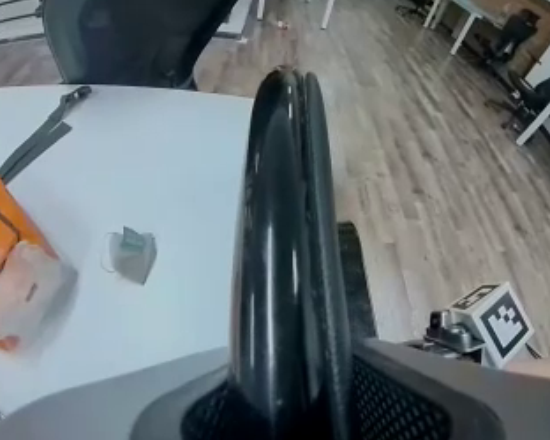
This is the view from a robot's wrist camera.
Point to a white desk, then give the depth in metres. [171, 192], 0.28 m
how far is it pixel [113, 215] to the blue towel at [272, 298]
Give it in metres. not in view
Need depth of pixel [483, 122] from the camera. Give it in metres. 2.00
